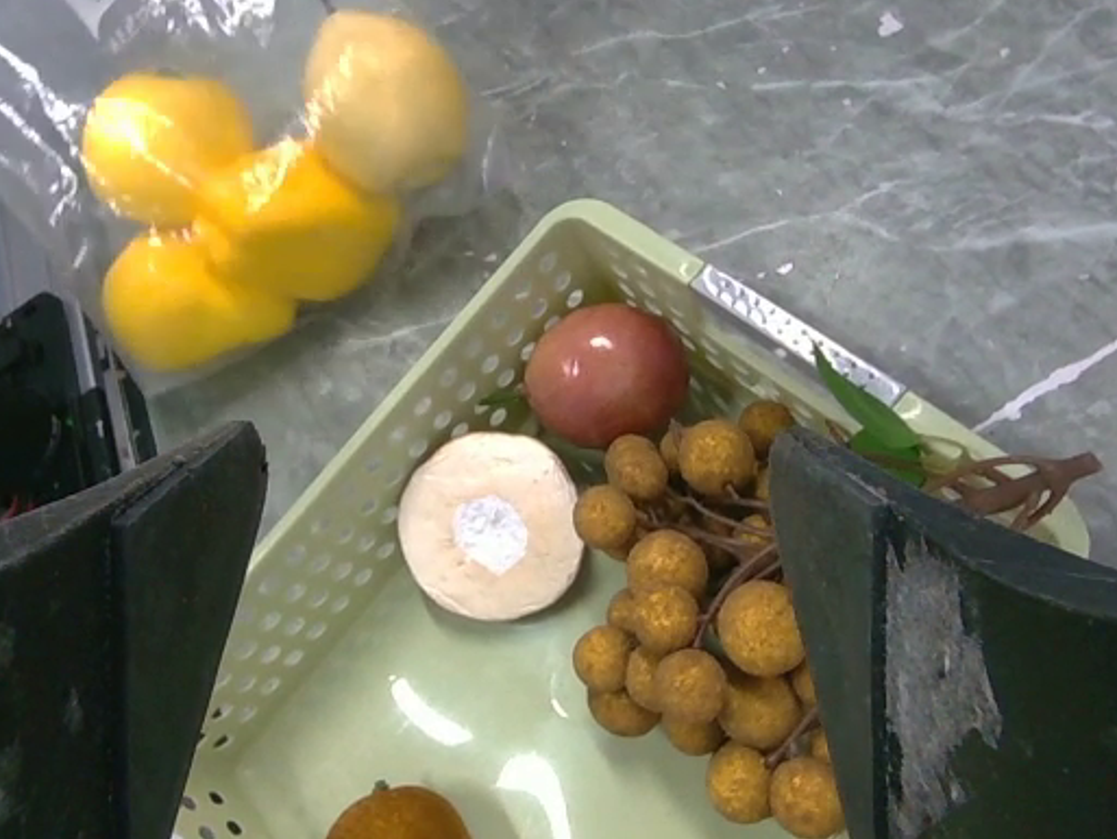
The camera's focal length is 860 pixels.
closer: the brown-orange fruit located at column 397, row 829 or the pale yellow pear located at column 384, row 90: The brown-orange fruit
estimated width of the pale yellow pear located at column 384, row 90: 7 cm
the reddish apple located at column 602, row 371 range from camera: 33 cm
